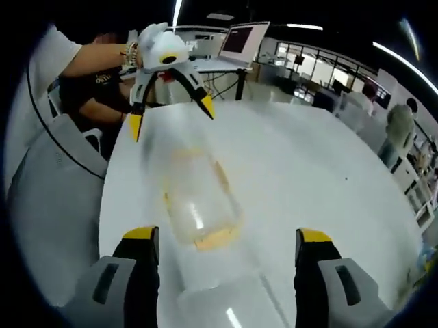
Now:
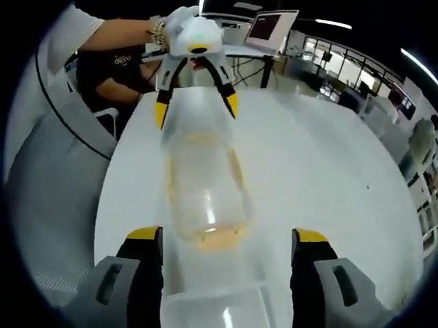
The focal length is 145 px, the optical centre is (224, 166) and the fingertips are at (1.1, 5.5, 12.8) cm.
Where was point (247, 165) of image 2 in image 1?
[230, 172]
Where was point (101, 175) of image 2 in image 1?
[98, 195]
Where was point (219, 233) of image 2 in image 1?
[214, 233]
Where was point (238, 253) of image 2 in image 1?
[234, 249]
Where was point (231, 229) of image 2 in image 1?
[225, 229]
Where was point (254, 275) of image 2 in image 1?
[251, 265]
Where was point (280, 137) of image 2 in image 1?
[258, 145]
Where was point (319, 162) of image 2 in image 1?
[297, 163]
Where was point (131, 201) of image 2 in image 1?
[131, 215]
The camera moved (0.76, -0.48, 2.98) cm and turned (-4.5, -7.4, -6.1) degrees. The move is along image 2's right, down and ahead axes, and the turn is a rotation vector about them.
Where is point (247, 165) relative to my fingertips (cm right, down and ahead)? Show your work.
Match in image 1: (230, 172)
Lens distortion: small
Without the rotation = (230, 172) rotated by (4.5, 7.4, 6.1) degrees = (249, 162)
Disparity in y = 162 - 165 = -3 px, too small to triangulate
Depth by eye ≈ 24.7 cm
Right of the camera = (x - centre x) * depth / focal length = (247 - 224) * 24.7 / 145 = 3.9 cm
Down from the camera = (y - centre y) * depth / focal length = (165 - 166) * 24.7 / 145 = -0.2 cm
From the fingertips = (right, down, depth) - fingertips = (3.9, -0.2, 24.7) - (1.1, 5.5, 12.8) = (2.8, -5.7, 11.9) cm
If I closed now, would that point be between the fingertips? no
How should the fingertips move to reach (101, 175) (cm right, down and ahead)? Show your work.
Match in image 1: (98, 195)
Lens distortion: too large to triangulate
Depth by eye ≈ 21.0 cm
Right of the camera ≈ -24.3 cm
Down from the camera ≈ 1.9 cm
From the fingertips = (right, down, depth) - fingertips = (-24.3, 1.9, 21.0) - (1.1, 5.5, 12.8) = (-25.4, -3.6, 8.2) cm
If I closed now, would that point be between the fingertips? no
